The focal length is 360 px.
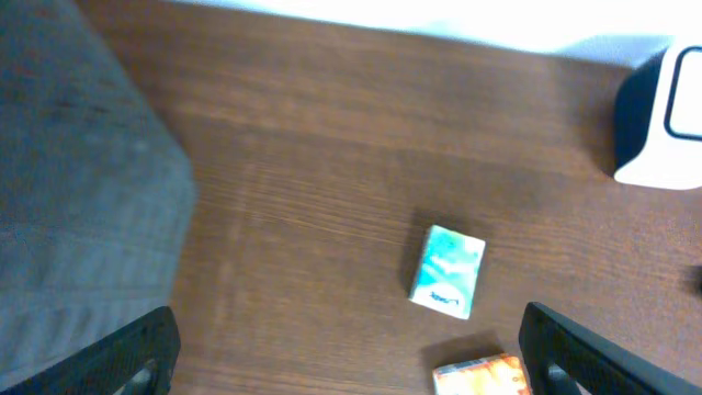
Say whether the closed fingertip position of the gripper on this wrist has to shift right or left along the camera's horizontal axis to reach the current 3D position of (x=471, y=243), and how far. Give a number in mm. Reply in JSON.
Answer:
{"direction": "right", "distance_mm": 113}

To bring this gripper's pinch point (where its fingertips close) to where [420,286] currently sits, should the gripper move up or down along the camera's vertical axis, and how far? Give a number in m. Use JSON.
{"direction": "down", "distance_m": 0.048}

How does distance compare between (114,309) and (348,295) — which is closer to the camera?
(114,309)

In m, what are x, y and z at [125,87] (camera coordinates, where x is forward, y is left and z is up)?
(0.218, 0.140, 0.069)

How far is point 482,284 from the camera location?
353 mm

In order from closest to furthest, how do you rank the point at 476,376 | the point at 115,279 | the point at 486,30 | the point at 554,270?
1. the point at 115,279
2. the point at 476,376
3. the point at 554,270
4. the point at 486,30

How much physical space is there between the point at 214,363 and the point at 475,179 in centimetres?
31.9

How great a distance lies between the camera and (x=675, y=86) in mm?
323

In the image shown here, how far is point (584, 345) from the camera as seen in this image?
0.071 m

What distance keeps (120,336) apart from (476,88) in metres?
0.416

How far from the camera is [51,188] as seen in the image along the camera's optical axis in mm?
167

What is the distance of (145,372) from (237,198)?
30.5 centimetres

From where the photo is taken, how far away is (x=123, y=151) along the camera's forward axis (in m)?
0.223

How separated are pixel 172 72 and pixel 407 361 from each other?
0.406 m

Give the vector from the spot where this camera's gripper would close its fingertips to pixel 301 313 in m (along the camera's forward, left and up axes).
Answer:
(0.251, 0.048, -0.078)

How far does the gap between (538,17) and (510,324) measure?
0.325 meters

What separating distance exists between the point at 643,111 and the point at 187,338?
19.36 inches

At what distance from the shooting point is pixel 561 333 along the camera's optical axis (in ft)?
0.254

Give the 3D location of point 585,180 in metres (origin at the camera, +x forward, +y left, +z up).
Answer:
(0.380, -0.251, 0.019)

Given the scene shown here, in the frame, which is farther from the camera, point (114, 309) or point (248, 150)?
point (248, 150)

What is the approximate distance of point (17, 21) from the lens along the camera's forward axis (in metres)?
0.137

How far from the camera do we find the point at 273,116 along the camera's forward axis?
15.71 inches

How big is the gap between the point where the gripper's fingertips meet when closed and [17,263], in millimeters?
158

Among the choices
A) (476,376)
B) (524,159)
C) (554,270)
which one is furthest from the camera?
(524,159)

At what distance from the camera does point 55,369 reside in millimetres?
63

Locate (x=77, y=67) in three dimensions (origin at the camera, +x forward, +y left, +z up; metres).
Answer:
(0.173, 0.134, 0.064)

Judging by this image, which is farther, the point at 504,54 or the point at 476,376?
the point at 504,54
